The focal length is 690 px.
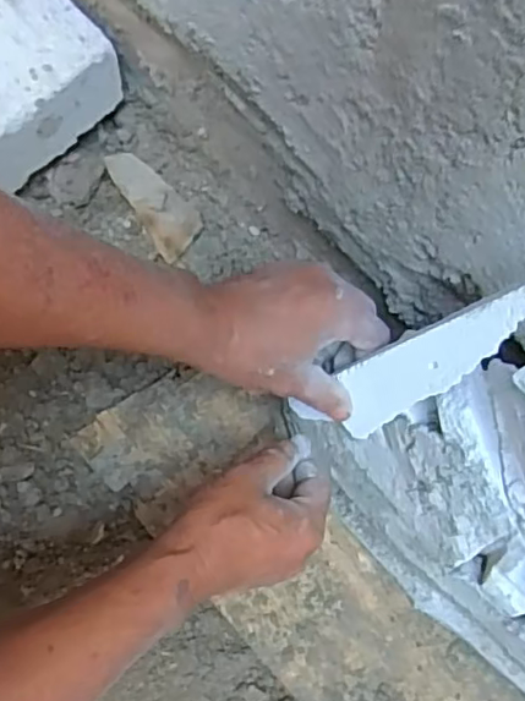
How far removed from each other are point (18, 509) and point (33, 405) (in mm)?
86

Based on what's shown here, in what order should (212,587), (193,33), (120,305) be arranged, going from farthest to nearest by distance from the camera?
1. (193,33)
2. (212,587)
3. (120,305)

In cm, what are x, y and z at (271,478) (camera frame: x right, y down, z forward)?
(0.5, 8.2, 43.3)

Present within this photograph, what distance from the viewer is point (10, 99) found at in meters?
0.57

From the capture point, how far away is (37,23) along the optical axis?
1.950 ft

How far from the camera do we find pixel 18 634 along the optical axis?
317 mm

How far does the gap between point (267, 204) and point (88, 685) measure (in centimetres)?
42.8

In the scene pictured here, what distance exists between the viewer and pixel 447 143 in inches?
14.53

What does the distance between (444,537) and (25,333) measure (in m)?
0.33

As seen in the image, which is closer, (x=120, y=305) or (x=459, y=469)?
(x=120, y=305)

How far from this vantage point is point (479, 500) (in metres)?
0.44

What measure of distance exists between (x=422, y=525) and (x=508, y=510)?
0.09 m

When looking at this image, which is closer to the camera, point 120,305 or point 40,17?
point 120,305

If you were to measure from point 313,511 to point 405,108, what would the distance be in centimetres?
23.3

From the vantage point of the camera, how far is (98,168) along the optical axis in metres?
0.66

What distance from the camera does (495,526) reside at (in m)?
0.44

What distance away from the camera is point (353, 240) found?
0.51m

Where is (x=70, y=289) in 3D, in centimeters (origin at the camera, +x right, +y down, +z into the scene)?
(-9.0, -2.7, 32.8)

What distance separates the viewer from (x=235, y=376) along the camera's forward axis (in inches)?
16.46

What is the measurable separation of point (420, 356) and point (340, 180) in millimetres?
134

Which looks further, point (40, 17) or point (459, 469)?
point (40, 17)

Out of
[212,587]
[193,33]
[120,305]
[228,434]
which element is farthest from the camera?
[228,434]

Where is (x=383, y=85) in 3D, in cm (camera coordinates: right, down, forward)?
(6.0, -13.2, 37.7)
